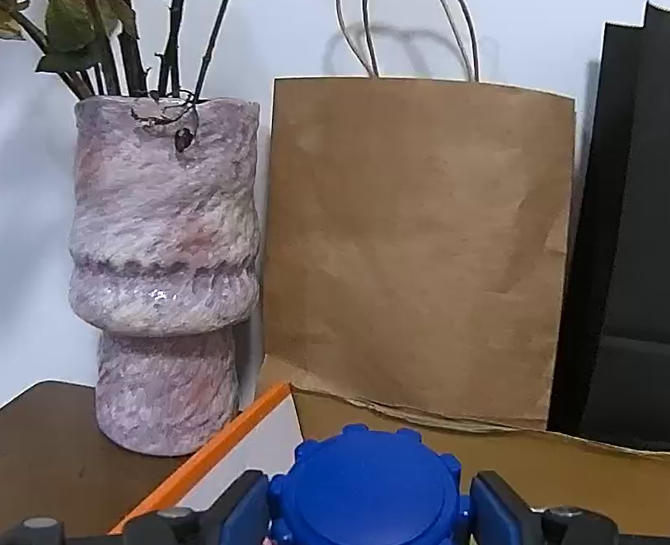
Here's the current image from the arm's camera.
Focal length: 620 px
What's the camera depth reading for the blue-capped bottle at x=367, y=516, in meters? Roughly 0.135 m
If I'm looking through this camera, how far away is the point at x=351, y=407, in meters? Roughly 0.368 m
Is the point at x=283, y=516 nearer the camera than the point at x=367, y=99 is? Yes
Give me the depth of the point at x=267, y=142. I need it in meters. Roughly 0.446 m
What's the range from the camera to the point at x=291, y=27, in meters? Roughly 0.441 m
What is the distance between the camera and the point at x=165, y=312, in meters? Roughly 0.368 m
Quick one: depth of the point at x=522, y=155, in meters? Roughly 0.375 m
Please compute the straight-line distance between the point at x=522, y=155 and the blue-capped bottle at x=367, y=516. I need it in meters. Roughly 0.296 m
